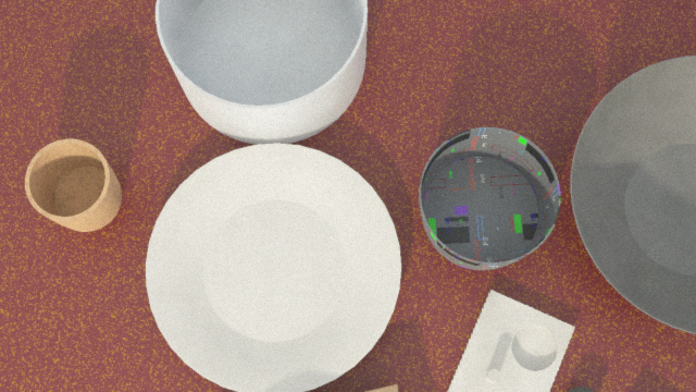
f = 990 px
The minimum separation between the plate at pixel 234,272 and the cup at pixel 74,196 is 4.1 centimetres.
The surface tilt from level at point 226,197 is 21 degrees.
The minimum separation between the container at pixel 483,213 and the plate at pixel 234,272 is 2.6 centimetres.
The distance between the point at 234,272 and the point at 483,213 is 23.5 centimetres.
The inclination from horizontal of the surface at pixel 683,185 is 0 degrees.
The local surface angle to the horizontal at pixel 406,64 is 0 degrees.
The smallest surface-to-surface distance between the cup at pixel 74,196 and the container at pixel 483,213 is 27.0 centimetres.
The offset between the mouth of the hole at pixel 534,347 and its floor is 0.9 centimetres.
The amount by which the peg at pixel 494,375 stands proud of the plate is 2.0 centimetres.
